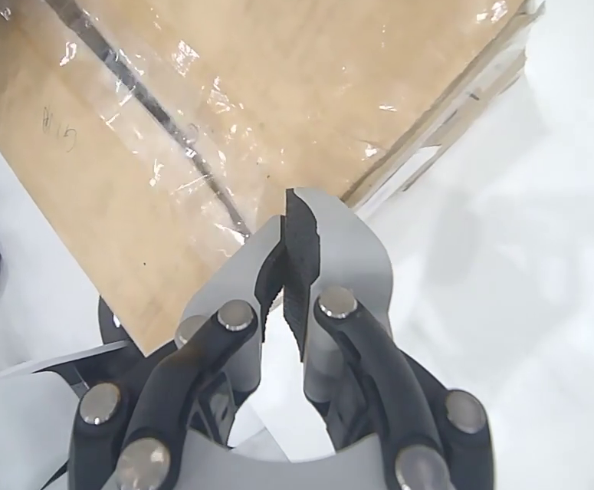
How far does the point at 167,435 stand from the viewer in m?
0.06

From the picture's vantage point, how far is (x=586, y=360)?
0.24 m

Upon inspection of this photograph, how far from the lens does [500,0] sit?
10.1 centimetres

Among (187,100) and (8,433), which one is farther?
(8,433)

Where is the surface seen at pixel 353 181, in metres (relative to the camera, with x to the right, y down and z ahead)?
(0.021, -0.024, 0.138)

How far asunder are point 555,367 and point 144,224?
0.930 feet

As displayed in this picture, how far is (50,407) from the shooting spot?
1.861ft

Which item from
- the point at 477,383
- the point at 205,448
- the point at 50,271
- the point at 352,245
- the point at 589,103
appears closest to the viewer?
the point at 205,448

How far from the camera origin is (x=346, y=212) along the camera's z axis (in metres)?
0.11

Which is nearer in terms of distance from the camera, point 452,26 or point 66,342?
point 452,26

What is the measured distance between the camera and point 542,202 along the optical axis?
0.742 feet

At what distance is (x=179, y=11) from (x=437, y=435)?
0.599ft

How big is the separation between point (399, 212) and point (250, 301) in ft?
0.68

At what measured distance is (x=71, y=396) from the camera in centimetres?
61.1

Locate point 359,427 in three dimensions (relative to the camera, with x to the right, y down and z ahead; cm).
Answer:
(1.2, 3.7, 7.7)

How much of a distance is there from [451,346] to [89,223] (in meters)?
0.27

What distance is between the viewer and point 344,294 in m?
0.09

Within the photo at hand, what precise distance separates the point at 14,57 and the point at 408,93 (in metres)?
0.25

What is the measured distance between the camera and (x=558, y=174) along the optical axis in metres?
0.22

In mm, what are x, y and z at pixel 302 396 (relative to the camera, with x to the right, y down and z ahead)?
(4, 157, 392)

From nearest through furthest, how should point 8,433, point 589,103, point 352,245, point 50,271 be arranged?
point 352,245 < point 589,103 < point 8,433 < point 50,271

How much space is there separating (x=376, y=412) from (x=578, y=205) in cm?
22.1

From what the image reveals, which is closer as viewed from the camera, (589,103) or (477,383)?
(589,103)
